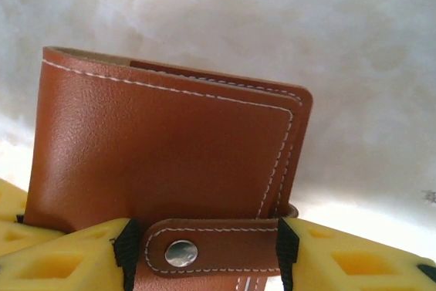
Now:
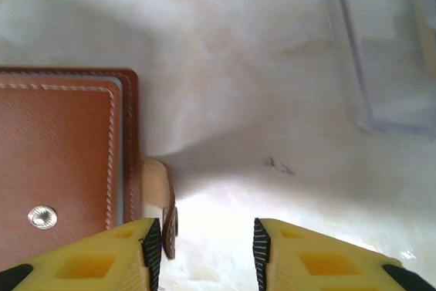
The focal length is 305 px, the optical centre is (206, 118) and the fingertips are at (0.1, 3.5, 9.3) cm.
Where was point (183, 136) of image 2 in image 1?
[326, 155]
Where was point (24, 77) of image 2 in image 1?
[201, 85]
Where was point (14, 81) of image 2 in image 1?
[189, 88]
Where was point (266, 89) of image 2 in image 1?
out of view
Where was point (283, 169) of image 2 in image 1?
out of view
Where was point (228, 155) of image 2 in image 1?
[379, 183]
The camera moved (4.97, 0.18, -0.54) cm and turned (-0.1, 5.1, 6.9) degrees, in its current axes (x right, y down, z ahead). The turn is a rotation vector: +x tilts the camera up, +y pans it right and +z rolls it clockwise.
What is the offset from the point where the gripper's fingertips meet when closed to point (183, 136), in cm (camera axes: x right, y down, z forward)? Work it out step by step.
Same point in image 1: (326, 155)
Lens distortion: small
Without the rotation = (326, 155) rotated by (0.1, -5.1, -6.9) degrees = (299, 141)
Shift in x = 299 - 183 = 116 px
Pixels from centre = 299 - 206 = 93 px
Depth = (focal length * move right - pixels from centre * move ahead) / shift = (305 * 4.97 - 93 * (-0.54)) / 116 = (1515.85 - (-50.22)) / 116 = 1566.07 / 116 = 13.5 cm
Right of the camera = (x - centre x) * depth / focal length = (183 - 206) * 13.5 / 305 = -1.0 cm
Down from the camera = (y - centre y) * depth / focal length = (136 - 118) * 13.5 / 305 = 0.8 cm
From the fingertips = (right, down, depth) - fingertips = (-1.0, 0.8, 13.5) - (0.1, 3.5, 9.3) = (-1.1, -2.7, 4.2) cm
If I closed now, would that point be between the fingertips? no
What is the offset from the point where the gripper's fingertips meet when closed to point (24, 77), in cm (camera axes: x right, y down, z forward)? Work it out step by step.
Same point in image 1: (201, 85)
Lens distortion: small
Without the rotation = (201, 85) rotated by (0.1, -5.1, -6.9) degrees = (170, 87)
Shift in x = 170 - 24 = 146 px
Pixels from centre = 170 - 206 = -36 px
Depth = (focal length * move right - pixels from centre * move ahead) / shift = (305 * 4.97 - (-36) * (-0.54)) / 146 = (1515.85 - 19.44) / 146 = 1496.41 / 146 = 10.2 cm
Right of the camera = (x - centre x) * depth / focal length = (24 - 206) * 10.2 / 305 = -6.1 cm
Down from the camera = (y - centre y) * depth / focal length = (77 - 118) * 10.2 / 305 = -1.4 cm
From the fingertips = (right, down, depth) - fingertips = (-6.1, -1.4, 10.2) - (0.1, 3.5, 9.3) = (-6.2, -4.9, 0.9) cm
If I closed now, would that point be between the fingertips? no
